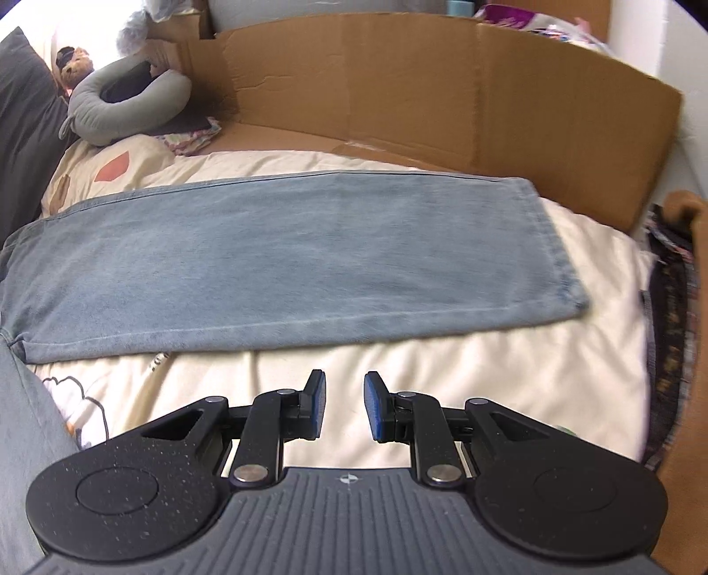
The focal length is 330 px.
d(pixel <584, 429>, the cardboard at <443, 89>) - 405 millimeters
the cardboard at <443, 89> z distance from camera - 347 millimeters
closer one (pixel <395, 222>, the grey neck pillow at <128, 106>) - pixel <395, 222>
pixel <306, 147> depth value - 500 millimeters
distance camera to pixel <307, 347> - 263 millimeters
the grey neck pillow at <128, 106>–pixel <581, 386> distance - 790 millimeters
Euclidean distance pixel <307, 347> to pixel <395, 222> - 160 millimeters
